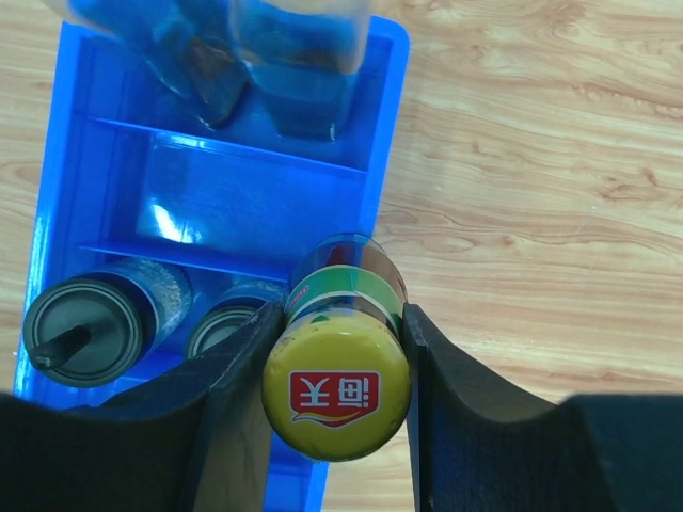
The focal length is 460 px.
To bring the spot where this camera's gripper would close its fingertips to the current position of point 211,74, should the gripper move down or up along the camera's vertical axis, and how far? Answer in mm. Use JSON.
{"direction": "up", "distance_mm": 129}

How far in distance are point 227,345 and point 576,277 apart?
369mm

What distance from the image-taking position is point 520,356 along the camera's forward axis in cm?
39.6

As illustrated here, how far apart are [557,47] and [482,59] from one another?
0.065 meters

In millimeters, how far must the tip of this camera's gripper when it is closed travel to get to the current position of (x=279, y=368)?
53

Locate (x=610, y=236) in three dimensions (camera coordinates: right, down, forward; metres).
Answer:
(0.237, -0.017, 0.390)

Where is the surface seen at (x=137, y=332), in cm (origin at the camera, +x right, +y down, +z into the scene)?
(-11.2, 4.2, 25.7)

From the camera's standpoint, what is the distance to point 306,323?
10.0 centimetres

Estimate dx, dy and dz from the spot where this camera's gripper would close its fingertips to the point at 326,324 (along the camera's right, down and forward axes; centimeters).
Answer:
(-0.4, -0.4, -5.1)

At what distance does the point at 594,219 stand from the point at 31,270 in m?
0.421

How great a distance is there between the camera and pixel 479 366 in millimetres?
92

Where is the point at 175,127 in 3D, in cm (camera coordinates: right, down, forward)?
(-12.6, -9.8, 35.4)

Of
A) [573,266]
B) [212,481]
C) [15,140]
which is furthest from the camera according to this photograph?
[573,266]

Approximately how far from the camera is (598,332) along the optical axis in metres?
0.399

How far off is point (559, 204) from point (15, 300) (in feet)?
1.463

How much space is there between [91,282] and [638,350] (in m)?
0.439

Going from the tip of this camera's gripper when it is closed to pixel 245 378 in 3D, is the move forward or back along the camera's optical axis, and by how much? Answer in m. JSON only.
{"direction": "back", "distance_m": 0.056}

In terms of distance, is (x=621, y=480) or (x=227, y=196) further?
(x=227, y=196)

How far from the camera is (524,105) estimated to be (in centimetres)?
37.3

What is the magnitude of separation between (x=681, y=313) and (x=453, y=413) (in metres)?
0.453

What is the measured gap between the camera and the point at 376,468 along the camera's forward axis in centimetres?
39.7

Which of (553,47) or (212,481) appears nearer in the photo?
(212,481)

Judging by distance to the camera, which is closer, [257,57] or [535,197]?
[257,57]

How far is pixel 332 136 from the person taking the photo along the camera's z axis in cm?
33.8

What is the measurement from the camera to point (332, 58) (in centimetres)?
18.9

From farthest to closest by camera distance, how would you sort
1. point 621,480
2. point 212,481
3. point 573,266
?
1. point 573,266
2. point 212,481
3. point 621,480

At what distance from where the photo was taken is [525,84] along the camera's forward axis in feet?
1.219
